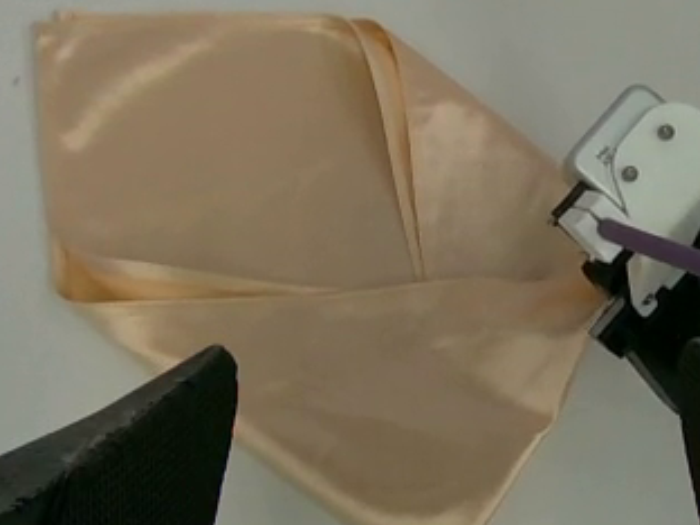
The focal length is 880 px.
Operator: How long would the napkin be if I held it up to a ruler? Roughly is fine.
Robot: approximately 14 inches
